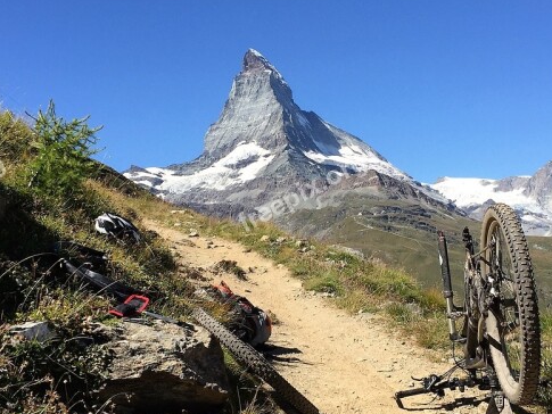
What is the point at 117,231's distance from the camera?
514 inches

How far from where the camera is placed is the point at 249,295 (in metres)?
16.6

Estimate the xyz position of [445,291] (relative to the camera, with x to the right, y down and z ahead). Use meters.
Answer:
(3.12, 1.57, 8.92)

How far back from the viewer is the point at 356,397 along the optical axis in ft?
29.9

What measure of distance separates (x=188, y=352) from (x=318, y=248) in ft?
54.4

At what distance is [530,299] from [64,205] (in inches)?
396

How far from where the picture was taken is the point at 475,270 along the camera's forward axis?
7872 mm

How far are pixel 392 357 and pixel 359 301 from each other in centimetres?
391

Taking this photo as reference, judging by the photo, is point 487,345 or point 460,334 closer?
point 487,345

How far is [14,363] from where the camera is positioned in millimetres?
5590

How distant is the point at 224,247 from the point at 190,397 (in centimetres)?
1723

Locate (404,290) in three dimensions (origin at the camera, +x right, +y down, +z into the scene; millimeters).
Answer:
(4265, 2781, 16187)

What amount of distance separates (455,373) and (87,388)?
7241mm

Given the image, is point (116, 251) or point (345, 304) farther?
point (345, 304)

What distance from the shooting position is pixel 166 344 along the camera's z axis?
6725 millimetres

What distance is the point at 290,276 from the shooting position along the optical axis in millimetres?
19045

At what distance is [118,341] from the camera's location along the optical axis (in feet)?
21.6

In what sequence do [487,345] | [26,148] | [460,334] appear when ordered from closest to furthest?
[487,345]
[460,334]
[26,148]

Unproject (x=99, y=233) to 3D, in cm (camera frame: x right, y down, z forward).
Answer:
(-404, 65, 1219)

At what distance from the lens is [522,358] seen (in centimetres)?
547

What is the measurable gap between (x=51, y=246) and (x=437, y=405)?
714cm

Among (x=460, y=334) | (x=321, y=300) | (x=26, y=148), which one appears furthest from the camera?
(x=321, y=300)

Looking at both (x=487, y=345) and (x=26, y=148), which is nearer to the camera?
(x=487, y=345)
